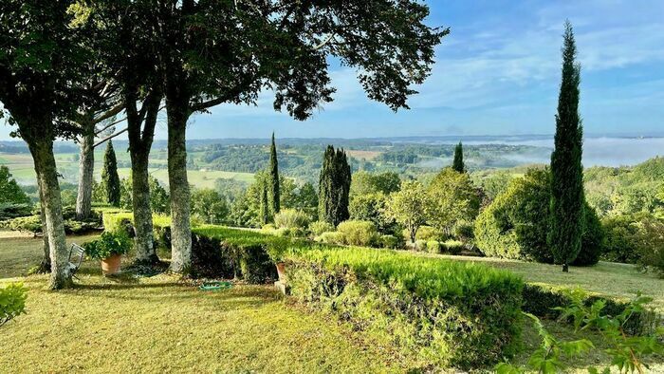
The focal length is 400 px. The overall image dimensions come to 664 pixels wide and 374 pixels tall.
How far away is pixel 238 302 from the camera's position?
6914 millimetres

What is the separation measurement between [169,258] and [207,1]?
6.79 meters

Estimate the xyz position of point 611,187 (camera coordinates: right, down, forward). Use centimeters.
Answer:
(4784, 8, 6831)

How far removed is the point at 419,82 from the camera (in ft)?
30.4

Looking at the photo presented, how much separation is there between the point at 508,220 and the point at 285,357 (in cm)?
1149

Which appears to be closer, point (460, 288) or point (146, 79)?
point (460, 288)

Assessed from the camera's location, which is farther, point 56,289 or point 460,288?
point 56,289

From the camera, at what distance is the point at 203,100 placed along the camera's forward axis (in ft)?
34.2

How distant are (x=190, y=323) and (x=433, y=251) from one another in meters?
12.1

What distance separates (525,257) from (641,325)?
321 inches

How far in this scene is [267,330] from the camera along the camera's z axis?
563cm

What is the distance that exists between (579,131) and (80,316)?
40.2 feet

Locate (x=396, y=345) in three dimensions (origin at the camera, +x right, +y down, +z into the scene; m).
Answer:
(0.80, 1.98, 5.01)

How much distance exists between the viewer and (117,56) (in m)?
7.88

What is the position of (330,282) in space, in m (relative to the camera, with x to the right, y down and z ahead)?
(-0.02, 1.42, 5.95)

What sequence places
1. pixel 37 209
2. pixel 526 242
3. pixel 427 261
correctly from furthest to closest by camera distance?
pixel 37 209 → pixel 526 242 → pixel 427 261

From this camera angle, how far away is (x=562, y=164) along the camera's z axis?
11141 millimetres

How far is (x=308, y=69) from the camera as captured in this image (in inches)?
375

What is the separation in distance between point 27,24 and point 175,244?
4.68 meters

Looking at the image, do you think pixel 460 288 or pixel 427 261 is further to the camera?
pixel 427 261

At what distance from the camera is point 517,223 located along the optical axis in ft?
44.8

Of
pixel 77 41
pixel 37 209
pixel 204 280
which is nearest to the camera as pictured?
pixel 77 41

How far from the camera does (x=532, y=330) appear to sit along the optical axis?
6.21m
